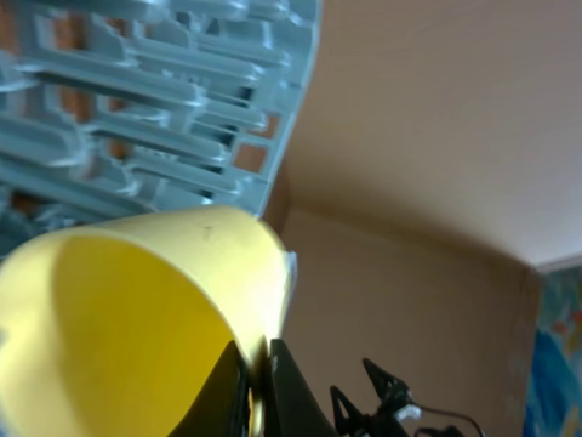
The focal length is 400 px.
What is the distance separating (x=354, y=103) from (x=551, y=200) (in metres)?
0.412

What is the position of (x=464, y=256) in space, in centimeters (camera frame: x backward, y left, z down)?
(-117.2, -49.6, 11.0)

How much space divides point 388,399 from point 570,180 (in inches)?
18.39

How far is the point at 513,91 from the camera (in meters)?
0.530

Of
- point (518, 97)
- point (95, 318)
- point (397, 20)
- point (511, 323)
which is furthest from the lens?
point (511, 323)

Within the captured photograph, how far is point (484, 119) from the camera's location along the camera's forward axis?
60.0cm

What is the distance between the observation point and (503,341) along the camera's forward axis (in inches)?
44.93

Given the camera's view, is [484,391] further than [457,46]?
Yes

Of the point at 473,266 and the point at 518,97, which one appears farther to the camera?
the point at 473,266

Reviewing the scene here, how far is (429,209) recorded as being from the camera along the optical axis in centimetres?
94.2

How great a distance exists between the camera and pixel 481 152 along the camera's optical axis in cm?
68.1

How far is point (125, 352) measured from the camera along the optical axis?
138 millimetres

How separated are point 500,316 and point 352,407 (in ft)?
2.089

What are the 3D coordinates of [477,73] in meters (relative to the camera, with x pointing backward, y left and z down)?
(-0.520, -0.236, -0.185)

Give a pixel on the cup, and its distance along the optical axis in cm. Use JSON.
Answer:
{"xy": [137, 316], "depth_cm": 14.2}

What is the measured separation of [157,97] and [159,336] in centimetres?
9.8

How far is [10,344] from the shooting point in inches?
4.26

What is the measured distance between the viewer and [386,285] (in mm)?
1180
